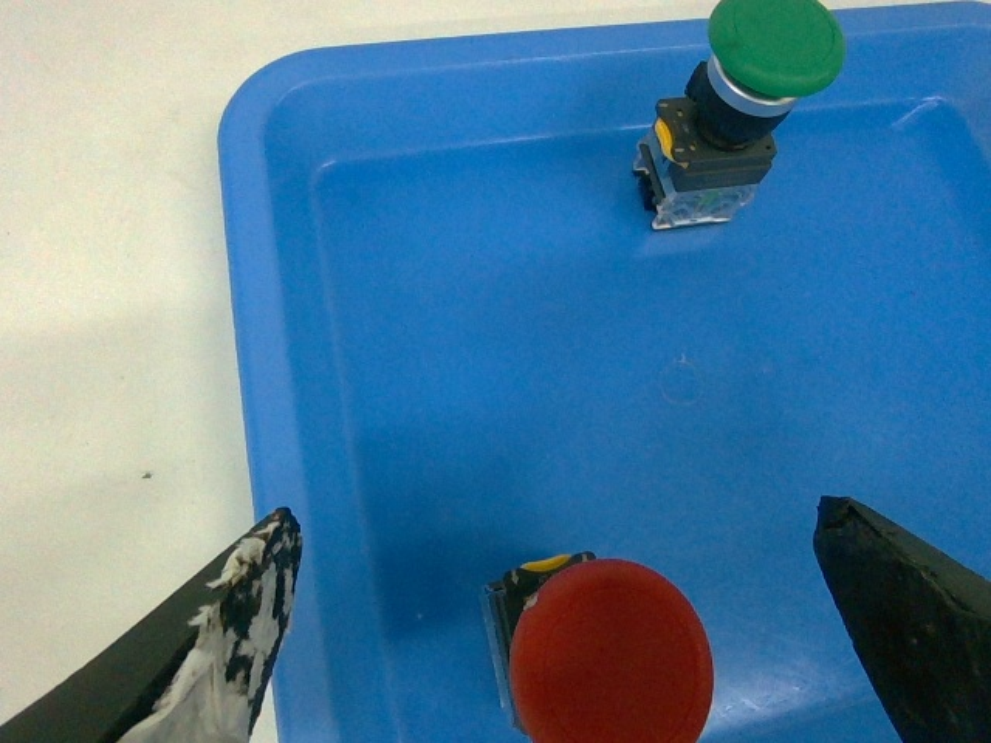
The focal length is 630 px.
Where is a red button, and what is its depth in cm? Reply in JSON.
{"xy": [607, 655], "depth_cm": 11.3}
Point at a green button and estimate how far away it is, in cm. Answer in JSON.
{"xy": [774, 44], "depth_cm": 16.9}
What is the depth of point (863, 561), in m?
0.094
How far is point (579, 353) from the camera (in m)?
0.213
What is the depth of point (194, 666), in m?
0.072
